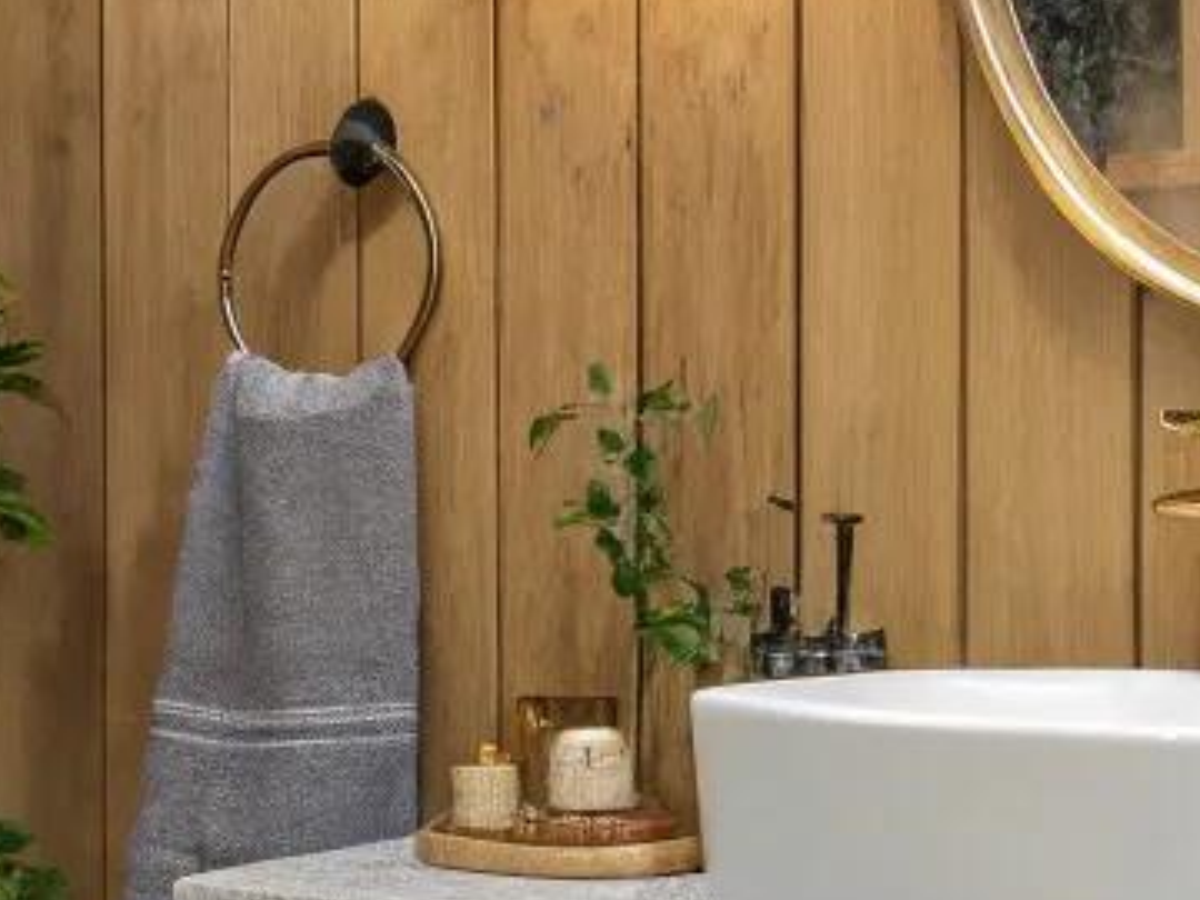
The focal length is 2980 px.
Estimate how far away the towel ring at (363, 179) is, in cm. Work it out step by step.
Edges: (397, 124), (397, 364)
Physical span ~ 18.6 cm
Apparent span = 364 - 124 = 240 px
Depth = focal length * physical span / apparent span = 2980 * 18.6 / 240 = 231.0 cm
